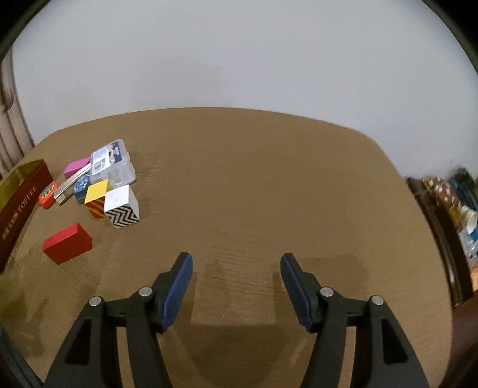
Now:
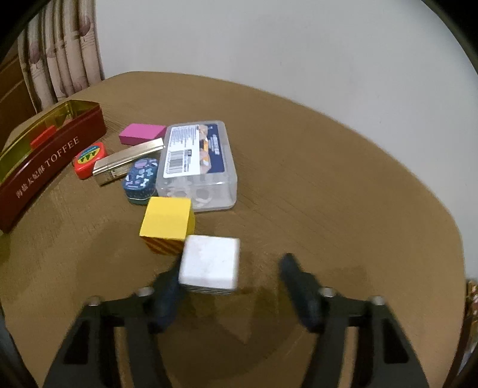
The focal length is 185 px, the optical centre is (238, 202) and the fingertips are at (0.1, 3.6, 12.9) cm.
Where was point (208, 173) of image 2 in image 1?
[114, 163]
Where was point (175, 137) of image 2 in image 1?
[95, 157]
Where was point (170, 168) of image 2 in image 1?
[94, 170]
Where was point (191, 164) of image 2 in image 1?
[105, 164]
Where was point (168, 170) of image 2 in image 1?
[94, 171]
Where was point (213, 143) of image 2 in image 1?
[116, 150]
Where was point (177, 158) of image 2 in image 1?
[98, 165]
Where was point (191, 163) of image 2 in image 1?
[105, 163]
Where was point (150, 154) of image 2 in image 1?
[85, 172]
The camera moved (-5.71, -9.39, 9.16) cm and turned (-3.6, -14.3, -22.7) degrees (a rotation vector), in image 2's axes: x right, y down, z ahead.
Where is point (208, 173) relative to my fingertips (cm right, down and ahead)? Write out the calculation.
Match in image 1: (114, 163)
Lens distortion: too large to triangulate
Depth ≈ 14.0 cm
Right of the camera = (x - centre x) × depth / focal length = (208 - 238) × 14.0 / 185 = -2.3 cm
Down from the camera = (y - centre y) × depth / focal length = (173 - 202) × 14.0 / 185 = -2.2 cm
Offset = (right, down, depth) - fingertips = (-2.3, -2.2, 14.0) - (0.1, 3.6, 12.9) = (-2.4, -5.8, 1.1) cm
Would closing now pinch that exact spot? no
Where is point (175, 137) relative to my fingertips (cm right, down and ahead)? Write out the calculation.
Match in image 1: (95, 157)
Lens distortion: too large to triangulate
Depth ≈ 16.6 cm
Right of the camera ≈ -6.2 cm
Down from the camera ≈ -6.4 cm
Offset = (right, down, depth) - fingertips = (-6.2, -6.4, 16.6) - (0.1, 3.6, 12.9) = (-6.3, -10.0, 3.7) cm
Would closing now pinch that exact spot? no
